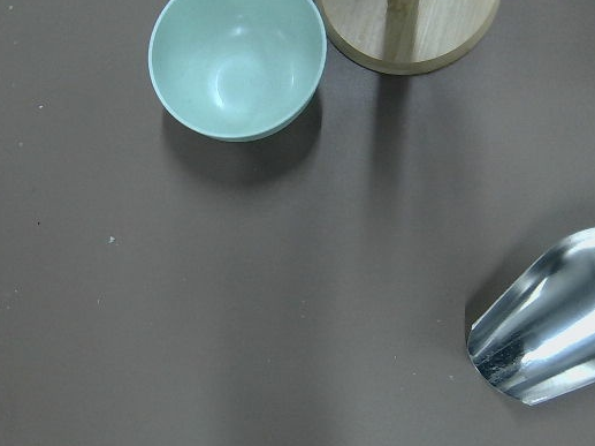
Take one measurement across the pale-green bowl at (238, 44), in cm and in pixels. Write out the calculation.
Physical span ≈ 13.2 cm
Opposite edges: (149, 59), (325, 59)
Apparent span = 325 - 149 = 176 px
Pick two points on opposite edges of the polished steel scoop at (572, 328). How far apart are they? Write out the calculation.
Physical span ≈ 9.4 cm
Opposite edges: (543, 255), (594, 381)
Apparent span = √((594 - 543)² + (381 - 255)²) = 136 px
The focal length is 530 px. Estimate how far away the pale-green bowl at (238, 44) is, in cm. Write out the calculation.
Distance from the camera = focal length · physical span / apparent span = 530 · 13.2 / 176 = 39.8 cm
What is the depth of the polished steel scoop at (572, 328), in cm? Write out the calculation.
Distance from the camera = focal length · physical span / apparent span = 530 · 9.4 / 136 = 36.6 cm
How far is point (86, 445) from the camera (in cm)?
43.3
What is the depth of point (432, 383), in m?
0.40
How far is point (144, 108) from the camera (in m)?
0.46
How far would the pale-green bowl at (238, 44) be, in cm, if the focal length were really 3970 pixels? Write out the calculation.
Distance from the camera = focal length · physical span / apparent span = 3970 · 13.2 / 176 = 297.8 cm
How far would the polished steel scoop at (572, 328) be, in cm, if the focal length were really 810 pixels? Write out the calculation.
Distance from the camera = focal length · physical span / apparent span = 810 · 9.4 / 136 = 56.0 cm
